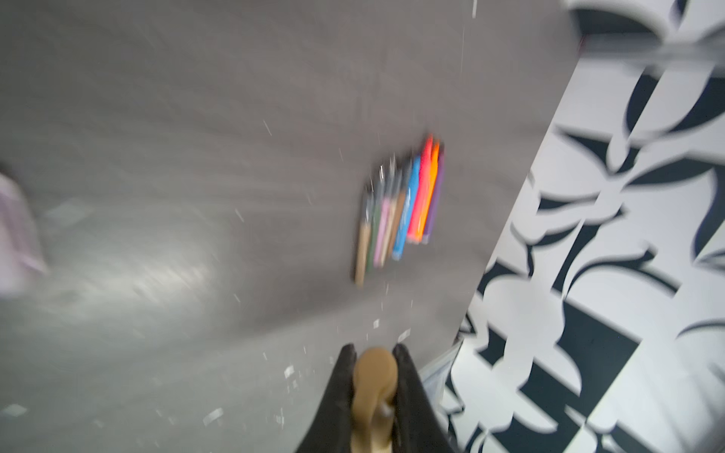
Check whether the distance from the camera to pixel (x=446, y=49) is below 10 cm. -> no
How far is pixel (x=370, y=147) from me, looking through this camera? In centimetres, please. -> 24.4 cm
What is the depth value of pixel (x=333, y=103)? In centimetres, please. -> 20.2 cm
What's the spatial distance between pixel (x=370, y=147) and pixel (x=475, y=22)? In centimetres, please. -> 17.8 cm
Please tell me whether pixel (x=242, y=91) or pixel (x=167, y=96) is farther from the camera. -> pixel (x=242, y=91)
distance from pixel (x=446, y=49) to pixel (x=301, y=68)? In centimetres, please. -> 16.4 cm
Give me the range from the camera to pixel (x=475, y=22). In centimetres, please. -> 27.2 cm
